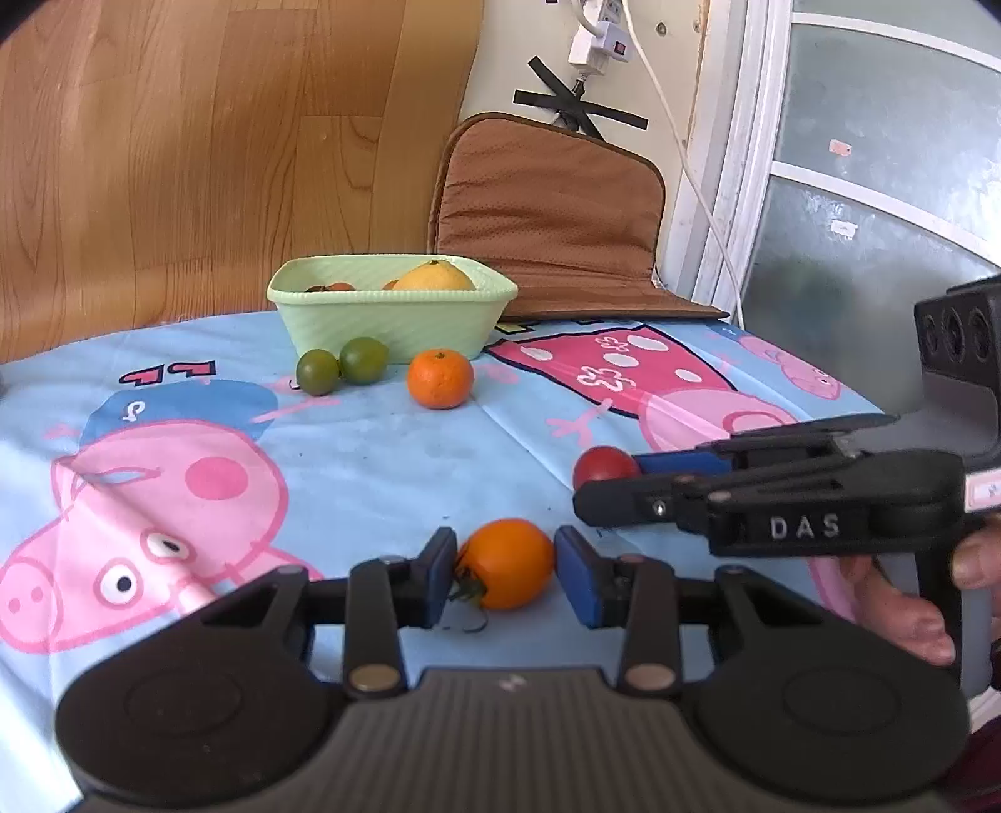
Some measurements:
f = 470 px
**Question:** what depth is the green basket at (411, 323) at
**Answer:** roughly 29.5 centimeters

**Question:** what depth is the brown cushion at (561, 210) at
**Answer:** roughly 56.8 centimeters

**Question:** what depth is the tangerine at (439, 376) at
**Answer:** roughly 25.5 centimeters

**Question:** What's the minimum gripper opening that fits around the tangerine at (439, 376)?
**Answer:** roughly 3.8 centimeters

